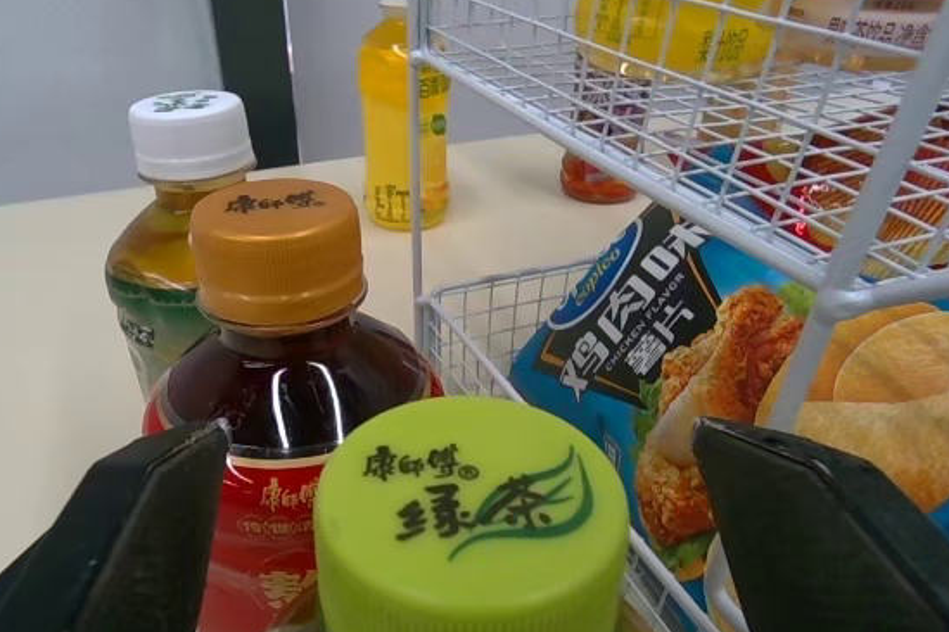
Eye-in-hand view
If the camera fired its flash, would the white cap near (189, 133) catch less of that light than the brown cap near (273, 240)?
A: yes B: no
A

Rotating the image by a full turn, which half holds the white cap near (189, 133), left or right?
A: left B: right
A

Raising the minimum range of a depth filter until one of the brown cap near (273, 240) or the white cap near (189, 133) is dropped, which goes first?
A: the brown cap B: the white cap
A

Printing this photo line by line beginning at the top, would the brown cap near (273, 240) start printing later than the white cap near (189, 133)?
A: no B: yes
B

